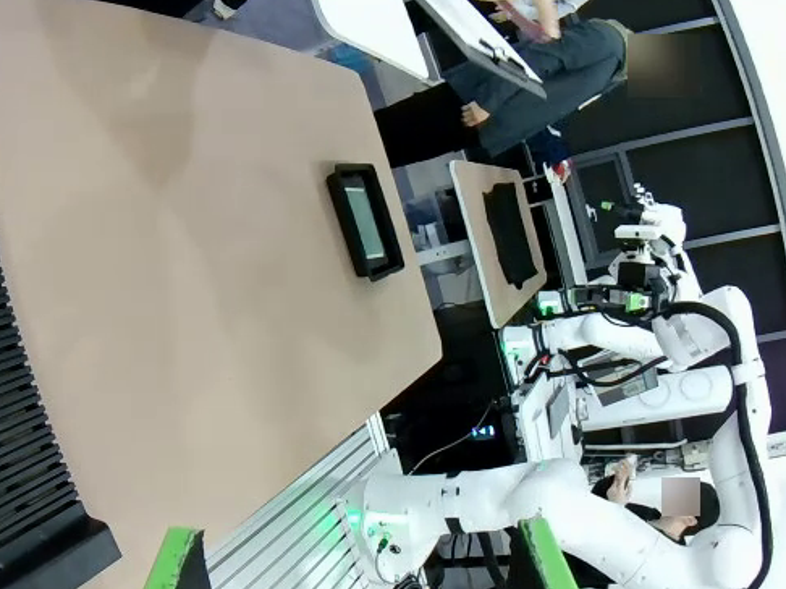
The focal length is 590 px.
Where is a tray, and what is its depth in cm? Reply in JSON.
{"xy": [340, 206], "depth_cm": 87.4}
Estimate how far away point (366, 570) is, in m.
1.039
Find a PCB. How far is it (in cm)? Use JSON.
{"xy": [371, 222], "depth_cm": 95.3}
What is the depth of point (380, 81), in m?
3.284
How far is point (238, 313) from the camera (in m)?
0.650
